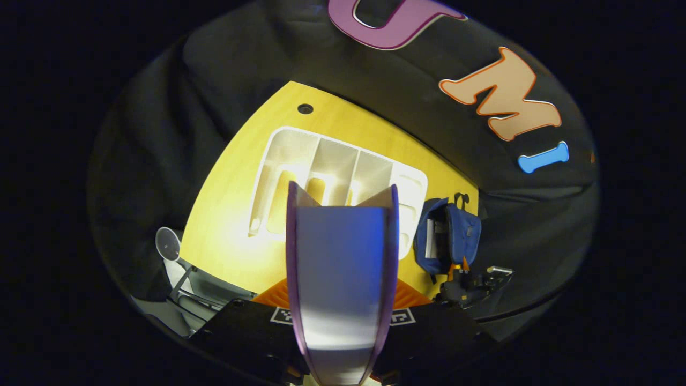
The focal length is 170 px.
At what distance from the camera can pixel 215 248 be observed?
33.6 cm

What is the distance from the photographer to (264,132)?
43.2cm

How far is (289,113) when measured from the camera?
1.535 feet

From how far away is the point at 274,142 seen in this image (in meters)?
0.287

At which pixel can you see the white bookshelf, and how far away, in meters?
[300, 166], 0.432 meters

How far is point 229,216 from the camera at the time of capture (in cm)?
36.5

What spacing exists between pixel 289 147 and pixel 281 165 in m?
0.103

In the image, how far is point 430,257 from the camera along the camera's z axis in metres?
0.537

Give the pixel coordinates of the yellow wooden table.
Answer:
(224,214)

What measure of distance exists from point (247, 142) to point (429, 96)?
51.7 cm

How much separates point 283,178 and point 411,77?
1.459ft

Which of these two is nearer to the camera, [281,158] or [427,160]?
[281,158]

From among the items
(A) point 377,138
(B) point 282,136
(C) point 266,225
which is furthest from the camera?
(A) point 377,138

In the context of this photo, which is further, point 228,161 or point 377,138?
point 377,138

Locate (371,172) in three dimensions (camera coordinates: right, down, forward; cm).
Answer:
(6.5, -6.9, 39.3)

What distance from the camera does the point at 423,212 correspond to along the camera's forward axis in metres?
0.562

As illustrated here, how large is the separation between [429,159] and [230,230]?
751mm

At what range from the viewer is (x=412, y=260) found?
53.8 cm

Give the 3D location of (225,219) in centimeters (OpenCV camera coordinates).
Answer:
(-30.0, 6.0, 35.9)

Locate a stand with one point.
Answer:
(167, 245)

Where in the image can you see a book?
(342, 268)

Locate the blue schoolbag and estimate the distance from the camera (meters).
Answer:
[453, 238], 0.448 meters
